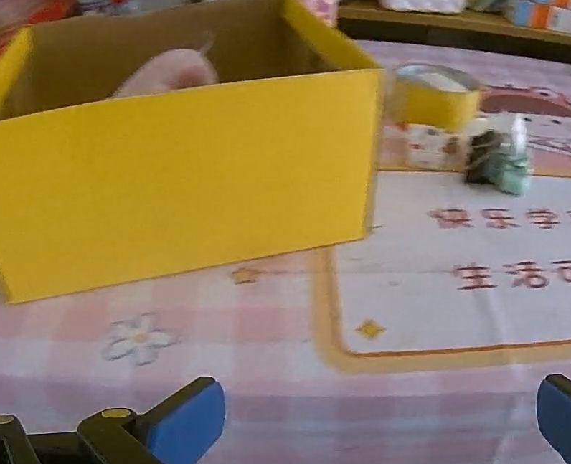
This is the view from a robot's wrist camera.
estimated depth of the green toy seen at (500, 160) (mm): 397
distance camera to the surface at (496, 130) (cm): 41
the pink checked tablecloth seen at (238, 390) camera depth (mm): 260
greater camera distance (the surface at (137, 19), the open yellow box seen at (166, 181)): surface at (137, 19)
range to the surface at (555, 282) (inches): 12
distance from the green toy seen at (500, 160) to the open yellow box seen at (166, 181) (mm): 260
